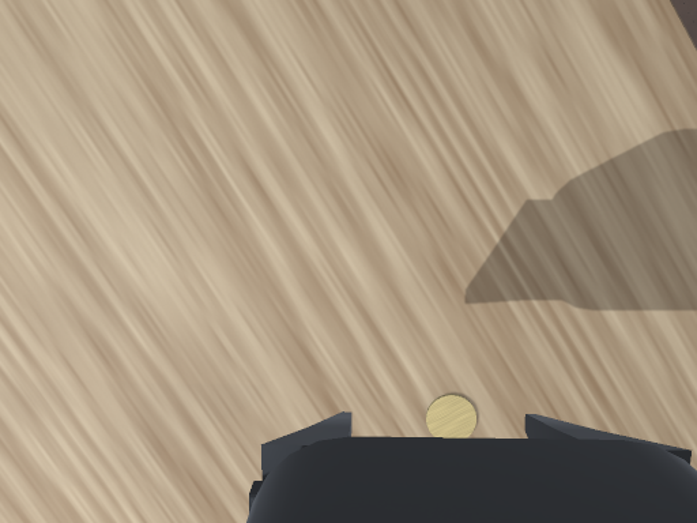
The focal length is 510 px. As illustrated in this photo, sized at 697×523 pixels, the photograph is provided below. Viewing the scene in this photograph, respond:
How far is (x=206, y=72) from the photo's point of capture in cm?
21.8

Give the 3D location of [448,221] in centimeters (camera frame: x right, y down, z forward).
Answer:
(4.4, -1.8, 22.4)

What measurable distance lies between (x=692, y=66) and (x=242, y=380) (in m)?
0.238

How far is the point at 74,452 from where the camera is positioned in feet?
0.786

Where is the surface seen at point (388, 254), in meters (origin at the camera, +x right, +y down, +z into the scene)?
(0.018, -0.003, 0.226)

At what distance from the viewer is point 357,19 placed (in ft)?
0.706

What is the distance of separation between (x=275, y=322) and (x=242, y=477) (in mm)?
76

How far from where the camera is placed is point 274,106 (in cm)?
22.0

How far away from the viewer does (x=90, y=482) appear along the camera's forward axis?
0.791 ft

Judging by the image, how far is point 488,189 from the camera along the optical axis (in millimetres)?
222

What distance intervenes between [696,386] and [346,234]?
0.173m

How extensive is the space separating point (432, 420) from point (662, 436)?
0.106 metres

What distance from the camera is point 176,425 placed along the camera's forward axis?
0.778 feet

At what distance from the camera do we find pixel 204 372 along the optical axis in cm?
23.4
